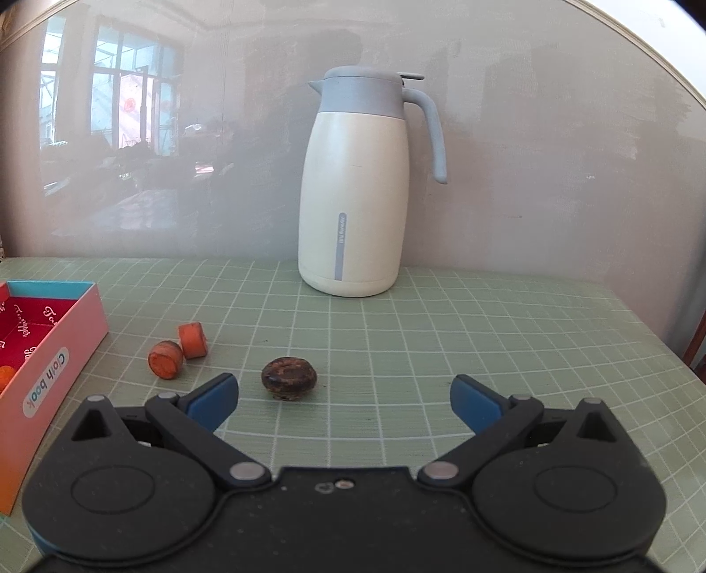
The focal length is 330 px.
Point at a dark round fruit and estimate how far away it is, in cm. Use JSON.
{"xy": [289, 379], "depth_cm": 22.6}
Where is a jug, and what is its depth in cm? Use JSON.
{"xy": [353, 198], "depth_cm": 33.6}
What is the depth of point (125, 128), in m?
0.390
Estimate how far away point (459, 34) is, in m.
0.341
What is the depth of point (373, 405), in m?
0.244
